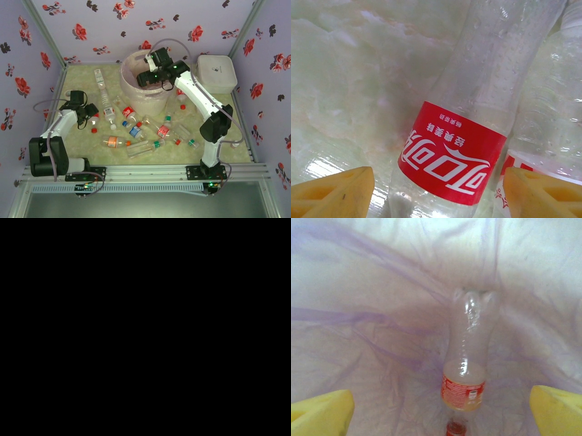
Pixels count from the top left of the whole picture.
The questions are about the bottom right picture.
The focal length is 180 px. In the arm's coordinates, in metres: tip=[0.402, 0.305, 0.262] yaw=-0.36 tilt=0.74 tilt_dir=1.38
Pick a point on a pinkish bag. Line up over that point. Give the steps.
Pinkish bag: at (359, 331)
Going straight down, the gripper lands at: (458, 387)
Error right in the image ≈ -0.104 m
Error up in the image ≈ 0.063 m
Image right, in the arm's axes = (cos(yaw), sin(yaw)) = (cos(-0.36), sin(-0.36)) = (0.936, -0.352)
Image up, in the arm's axes = (-sin(yaw), cos(yaw)) = (0.352, 0.936)
Move = error right × image right + error up × image up = -0.104 × (0.936, -0.352) + 0.063 × (0.352, 0.936) = (-0.075, 0.096) m
New position = tip + move = (0.402, 0.305) + (-0.075, 0.096) = (0.327, 0.401) m
Distance to move = √((-0.075)² + 0.096²) = 0.122 m
Already lined up (within 0.02 m)? 0.122 ≥ 0.02, so no
